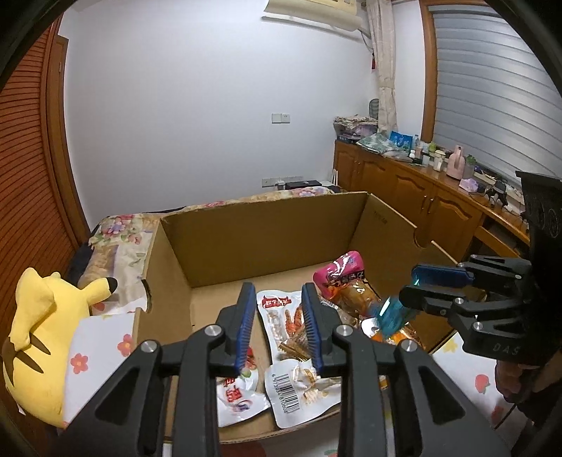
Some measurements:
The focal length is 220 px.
**Question:** Range to the point at [248, 50]? (in cm) Tell me briefly.
**Answer:** 128.0 cm from the camera.

**Question:** Work out how far the point at [265, 204] is from the point at [376, 268]. (in cm) Tell me briefly.
**Answer:** Estimated: 19.3 cm.

**Question:** How far is the point at [371, 252] located from the point at [118, 154]? (in cm) Tell me briefly.
**Answer:** 193.6 cm

**Question:** Nearer to camera: the point at [371, 252], or the point at [302, 337]? Tell me briefly.
**Answer:** Should be the point at [302, 337].

**Question:** Give the depth of the point at [118, 154] relative to the camera. (in cm) Tell me briefly.
**Answer:** It's about 134.6 cm away.

**Question:** Less than 70 cm from the camera: is that where the point at [376, 268] is? True or false?
**Answer:** true

